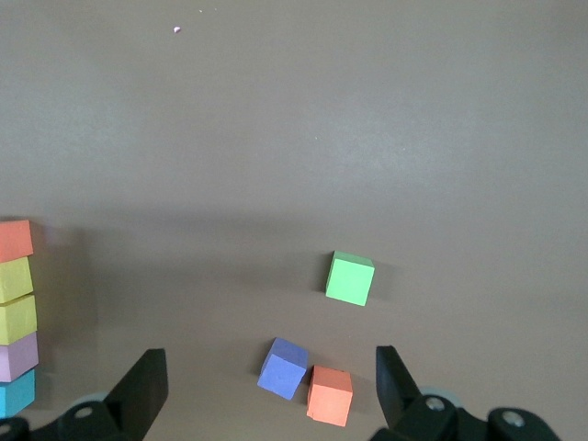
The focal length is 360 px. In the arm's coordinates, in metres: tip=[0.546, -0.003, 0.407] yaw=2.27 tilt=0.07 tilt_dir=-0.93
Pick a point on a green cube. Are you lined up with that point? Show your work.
Green cube: pixel (352, 271)
Spot straight below the gripper: (305, 230)
Offset right in the image: about 0.069 m
Offset up in the image: about -0.053 m
Image right, in the arm's axes = (cos(yaw), sin(yaw)) = (cos(2.27), sin(2.27)) = (-0.644, 0.765)
Image up, in the arm's axes = (-sin(yaw), cos(yaw)) = (-0.765, -0.644)
Move = offset right * image right + offset up * image up = 0.069 * (-0.644, 0.765) + (-0.053) * (-0.765, -0.644) = (-0.004, 0.087) m
Target = tip + move = (0.546, -0.003) + (-0.004, 0.087) = (0.542, 0.084) m
Distance to move = sqrt((-0.004)^2 + 0.087^2) = 0.087 m
Lined up (within 0.02 m)? 0.087 >= 0.02, so no
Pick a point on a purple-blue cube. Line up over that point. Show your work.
Purple-blue cube: pixel (287, 360)
Spot straight below the gripper: (305, 230)
Offset right in the image: about -0.028 m
Offset up in the image: about -0.193 m
Image right, in the arm's axes = (cos(yaw), sin(yaw)) = (cos(2.27), sin(2.27)) = (-0.644, 0.765)
Image up, in the arm's axes = (-sin(yaw), cos(yaw)) = (-0.765, -0.644)
Move = offset right * image right + offset up * image up = -0.028 * (-0.644, 0.765) + (-0.193) * (-0.765, -0.644) = (0.166, 0.103) m
Target = tip + move = (0.546, -0.003) + (0.166, 0.103) = (0.712, 0.100) m
Distance to move = sqrt(0.166^2 + 0.103^2) = 0.195 m
Lined up to begin with (within 0.02 m)? 0.195 >= 0.02, so no
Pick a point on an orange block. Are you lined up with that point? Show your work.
Orange block: pixel (332, 392)
Spot straight below the gripper: (305, 230)
Offset right in the image: about 0.040 m
Offset up in the image: about -0.246 m
Image right, in the arm's axes = (cos(yaw), sin(yaw)) = (cos(2.27), sin(2.27)) = (-0.644, 0.765)
Image up, in the arm's axes = (-sin(yaw), cos(yaw)) = (-0.765, -0.644)
Move = offset right * image right + offset up * image up = 0.040 * (-0.644, 0.765) + (-0.246) * (-0.765, -0.644) = (0.162, 0.189) m
Target = tip + move = (0.546, -0.003) + (0.162, 0.189) = (0.708, 0.186) m
Distance to move = sqrt(0.162^2 + 0.189^2) = 0.249 m
Lined up (within 0.02 m)? 0.249 >= 0.02, so no
